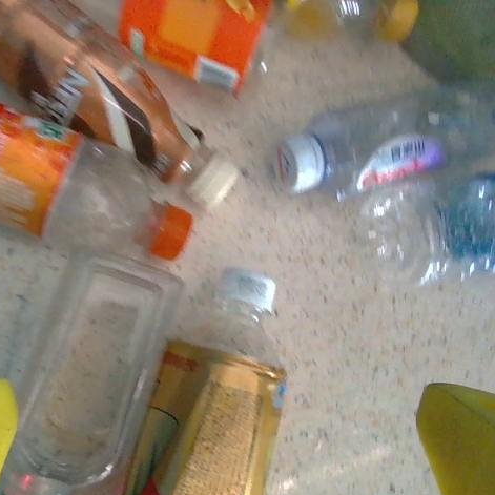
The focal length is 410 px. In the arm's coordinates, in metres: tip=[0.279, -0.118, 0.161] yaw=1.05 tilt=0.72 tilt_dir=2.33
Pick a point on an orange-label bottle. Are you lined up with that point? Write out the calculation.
Orange-label bottle: at (54, 189)
Where the gripper would land if it went straight down: (163, 369)
Error right in the image ≈ -0.055 m
Error up in the image ≈ 0.082 m
Image right, in the arm's axes = (cos(yaw), sin(yaw)) = (cos(1.05), sin(1.05)) = (0.498, 0.867)
Image up, in the arm's axes = (-sin(yaw), cos(yaw)) = (-0.867, 0.498)
Move = error right × image right + error up × image up = -0.055 × (0.498, 0.867) + 0.082 × (-0.867, 0.498) = (-0.098, -0.007) m
Target = tip + move = (0.279, -0.118) + (-0.098, -0.007) = (0.181, -0.125) m
Distance to move = √((-0.098)² + (-0.007)²) = 0.098 m
Lined up (within 0.02 m)? 0.098 ≥ 0.02, so no
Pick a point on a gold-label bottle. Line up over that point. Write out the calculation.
Gold-label bottle: at (215, 421)
Where the gripper would land if it went straight down: (163, 369)
Error right in the image ≈ 0.021 m
Error up in the image ≈ -0.021 m
Image right, in the arm's axes = (cos(yaw), sin(yaw)) = (cos(1.05), sin(1.05)) = (0.498, 0.867)
Image up, in the arm's axes = (-sin(yaw), cos(yaw)) = (-0.867, 0.498)
Move = error right × image right + error up × image up = 0.021 × (0.498, 0.867) + (-0.021) × (-0.867, 0.498) = (0.029, 0.008) m
Target = tip + move = (0.279, -0.118) + (0.029, 0.008) = (0.308, -0.110) m
Distance to move = √(0.029² + 0.008²) = 0.030 m
Lined up before the move (within 0.02 m)? 0.030 ≥ 0.02, so no
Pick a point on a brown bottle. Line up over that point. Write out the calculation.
Brown bottle: at (75, 74)
Where the gripper would land if it went straight down: (163, 369)
Error right in the image ≈ -0.049 m
Error up in the image ≈ 0.140 m
Image right, in the arm's axes = (cos(yaw), sin(yaw)) = (cos(1.05), sin(1.05)) = (0.498, 0.867)
Image up, in the arm's axes = (-sin(yaw), cos(yaw)) = (-0.867, 0.498)
Move = error right × image right + error up × image up = -0.049 × (0.498, 0.867) + 0.140 × (-0.867, 0.498) = (-0.146, 0.027) m
Target = tip + move = (0.279, -0.118) + (-0.146, 0.027) = (0.133, -0.091) m
Distance to move = √((-0.146)² + 0.027²) = 0.148 m
Lined up before the move (within 0.02 m)? 0.148 ≥ 0.02, so no
